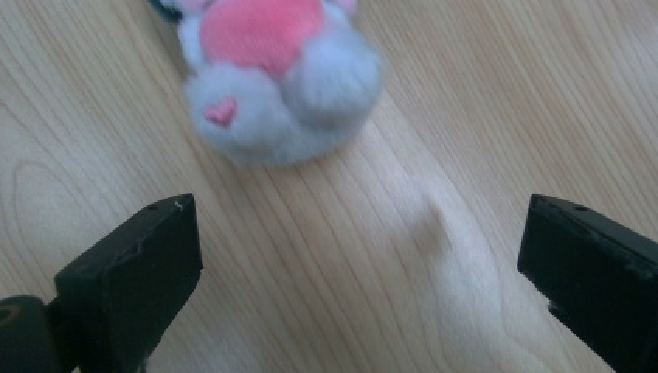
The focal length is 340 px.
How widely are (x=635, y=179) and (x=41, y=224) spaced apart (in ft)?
0.75

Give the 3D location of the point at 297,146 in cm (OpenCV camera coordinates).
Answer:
(-1.0, -1.3, 11.1)

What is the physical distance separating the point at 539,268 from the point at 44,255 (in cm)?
16.2

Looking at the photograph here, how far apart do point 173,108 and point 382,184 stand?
86 mm

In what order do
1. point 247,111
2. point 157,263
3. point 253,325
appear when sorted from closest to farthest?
point 157,263 → point 247,111 → point 253,325

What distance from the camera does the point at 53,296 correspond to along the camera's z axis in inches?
4.83

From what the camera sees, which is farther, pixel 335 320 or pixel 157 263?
pixel 335 320

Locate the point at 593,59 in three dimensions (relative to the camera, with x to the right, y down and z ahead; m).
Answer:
(0.108, -0.051, 0.137)

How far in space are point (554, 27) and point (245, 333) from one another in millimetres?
172

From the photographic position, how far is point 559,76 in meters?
0.14

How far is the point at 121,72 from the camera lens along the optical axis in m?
0.13

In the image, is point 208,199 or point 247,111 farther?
point 208,199

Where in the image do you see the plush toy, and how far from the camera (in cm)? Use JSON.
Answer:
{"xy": [273, 73], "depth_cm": 9.7}

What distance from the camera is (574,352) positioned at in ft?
0.41

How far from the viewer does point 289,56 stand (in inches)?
3.77

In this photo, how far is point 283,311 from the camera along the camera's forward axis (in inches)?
4.88

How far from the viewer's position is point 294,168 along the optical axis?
129 millimetres

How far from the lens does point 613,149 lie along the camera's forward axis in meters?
0.13
